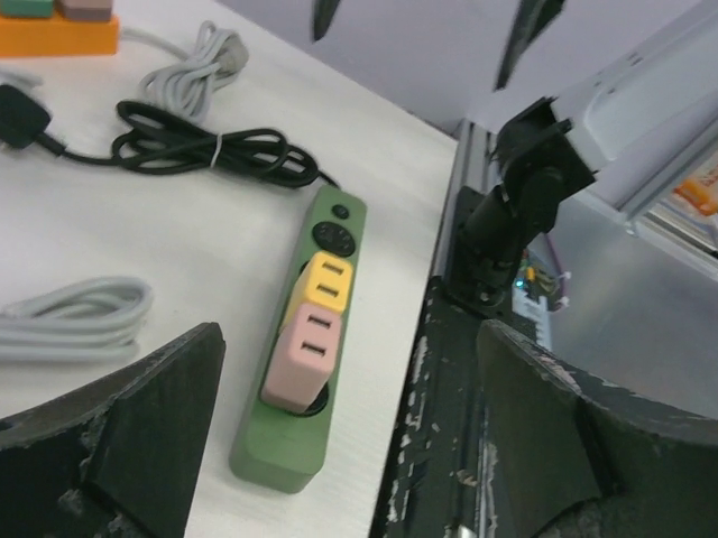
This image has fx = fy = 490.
[request] right or left: gripper position relative to the pink USB plug seen at <301, 369> in the photo?
[reply] Right.
[request] To narrow the gripper's gap from the black round socket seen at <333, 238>, is a move to the left or to the right needed?
[reply] Left.
[request] the spot where the pink USB plug seen at <301, 369> is: what camera-relative move (left/right, up/down, forward/back) gets the yellow plug seen at <323, 283> there? I need it in cm.
[reply] Left: 0.8 cm, then down: 4.1 cm, then back: 4.0 cm.
